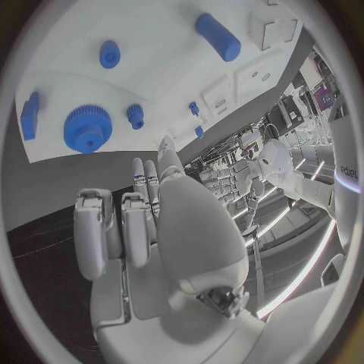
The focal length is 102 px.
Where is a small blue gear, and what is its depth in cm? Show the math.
Pixel: (136, 114)
Endpoints: (135, 104), (135, 129)
Size in the image = 129 − 104 = 25 px
Actual size ≈ 2.7 cm
Distance = focal length × actual size ÷ size in the image = 102 × 2.7 ÷ 25 = 11.0 cm
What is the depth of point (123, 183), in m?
0.394
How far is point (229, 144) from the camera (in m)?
0.651
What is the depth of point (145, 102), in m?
0.114
